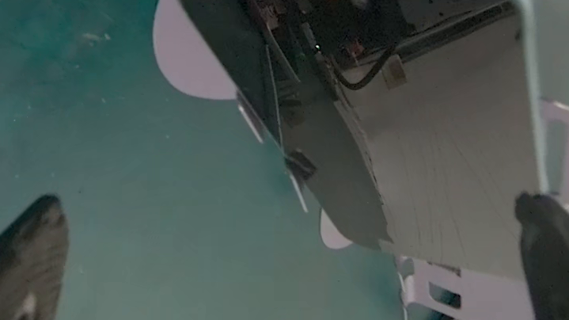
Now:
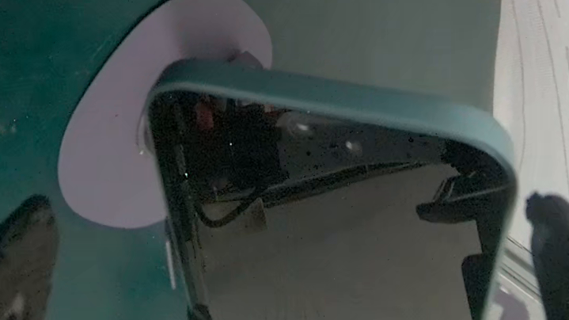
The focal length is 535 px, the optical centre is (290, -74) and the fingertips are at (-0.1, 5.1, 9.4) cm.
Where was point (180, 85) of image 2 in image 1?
out of view
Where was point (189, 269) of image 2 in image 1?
[299, 126]
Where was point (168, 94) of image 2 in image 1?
out of view
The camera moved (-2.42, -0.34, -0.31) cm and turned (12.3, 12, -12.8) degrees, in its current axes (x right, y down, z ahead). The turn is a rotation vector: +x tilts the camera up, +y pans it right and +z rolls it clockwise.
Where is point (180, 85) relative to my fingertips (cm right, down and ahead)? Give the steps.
In image 1: out of view, so can't triangulate
Depth by eye ≈ 10.0 cm
Right of the camera ≈ -2.1 cm
Down from the camera ≈ 2.8 cm
Offset = (right, down, depth) - fingertips = (-2.1, 2.8, 10.0) - (-0.1, 5.1, 9.4) = (-2.0, -2.3, 0.6) cm
Is that point where the fingertips would close? no
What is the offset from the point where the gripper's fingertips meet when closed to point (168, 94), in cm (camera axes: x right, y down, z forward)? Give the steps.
In image 1: out of view, so can't triangulate
Depth by eye ≈ 10.2 cm
Right of the camera ≈ -2.3 cm
Down from the camera ≈ 3.0 cm
Offset = (right, down, depth) - fingertips = (-2.3, 3.0, 10.2) - (-0.1, 5.1, 9.4) = (-2.2, -2.1, 0.8) cm
Is that point where the fingertips would close? no
